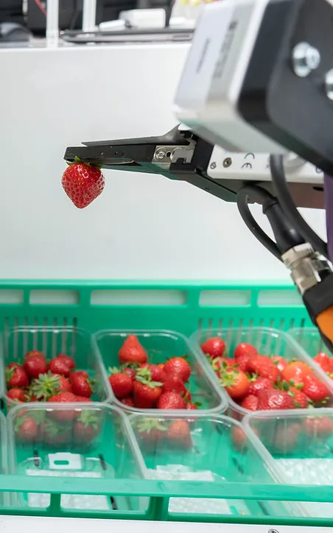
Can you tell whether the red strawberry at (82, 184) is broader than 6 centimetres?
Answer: Nope
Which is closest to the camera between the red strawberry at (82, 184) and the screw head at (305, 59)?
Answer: The screw head.
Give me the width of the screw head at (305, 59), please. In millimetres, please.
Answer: roughly 12 millimetres
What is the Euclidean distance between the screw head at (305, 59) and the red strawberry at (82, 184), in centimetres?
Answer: It's about 36 centimetres.
